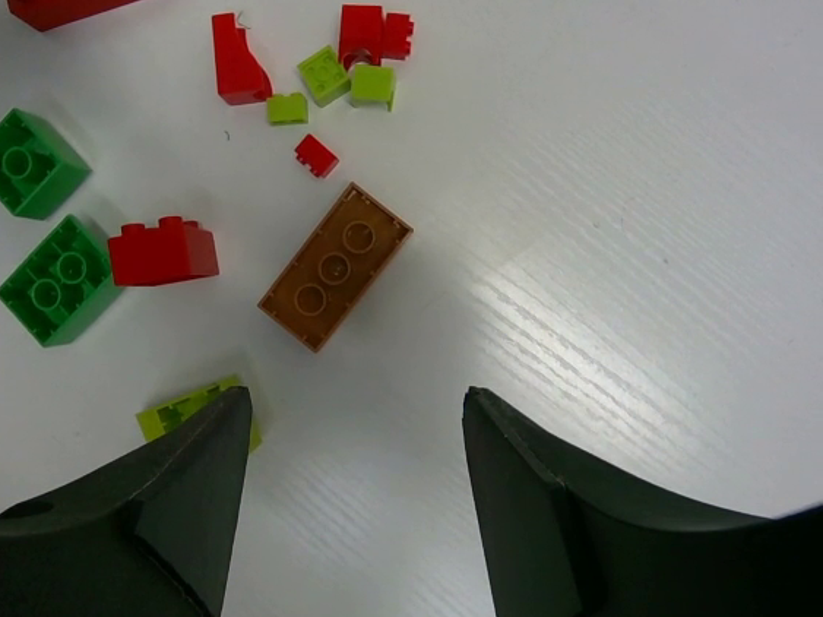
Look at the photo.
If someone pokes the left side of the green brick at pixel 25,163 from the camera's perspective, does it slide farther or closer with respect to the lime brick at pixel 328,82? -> Closer
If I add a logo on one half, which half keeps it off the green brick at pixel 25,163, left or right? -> Right
